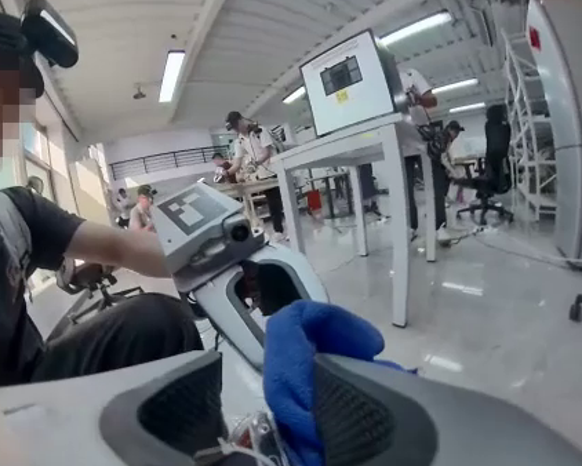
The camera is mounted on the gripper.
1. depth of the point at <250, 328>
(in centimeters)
~13.7 cm.
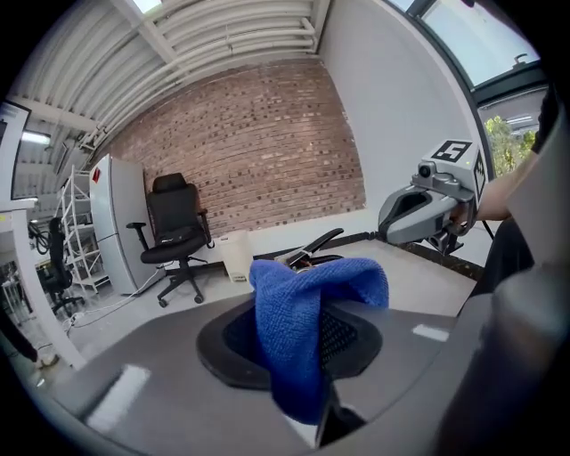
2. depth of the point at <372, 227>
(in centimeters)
~135.6 cm.
